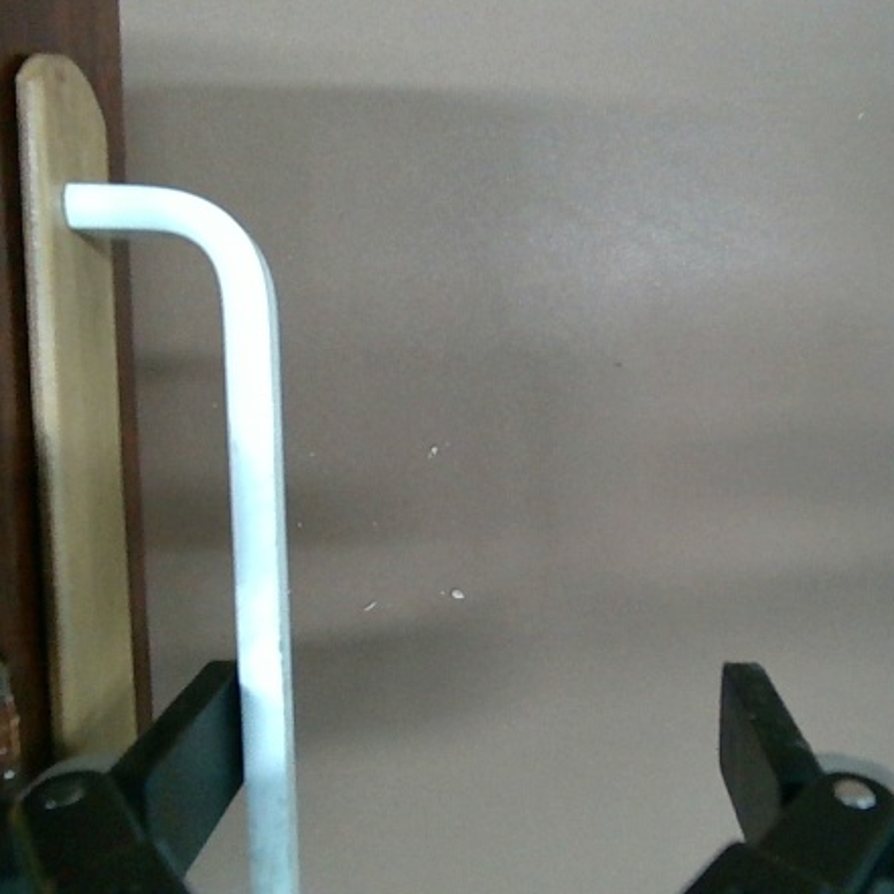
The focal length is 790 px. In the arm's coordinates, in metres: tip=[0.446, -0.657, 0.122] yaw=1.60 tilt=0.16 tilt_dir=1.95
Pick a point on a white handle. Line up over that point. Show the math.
White handle: pixel (94, 205)
Going straight down, the gripper lands at: (460, 571)
Offset right in the picture: about -0.066 m
Offset up in the picture: about 0.101 m
Picture right, in the arm's axes = (cos(yaw), sin(yaw)) = (cos(1.60), sin(1.60)) = (-0.029, 1.000)
Picture up, in the arm's axes = (-sin(yaw), cos(yaw)) = (-1.000, -0.029)
Move = offset right * picture right + offset up * picture up = -0.066 * (-0.029, 1.000) + 0.101 * (-1.000, -0.029) = (-0.099, -0.069) m
New position = tip + move = (0.446, -0.657) + (-0.099, -0.069) = (0.347, -0.726) m
Distance to move = sqrt((-0.099)^2 + (-0.069)^2) = 0.121 m
Lined up to begin with (within 0.02 m)? 0.121 >= 0.02, so no
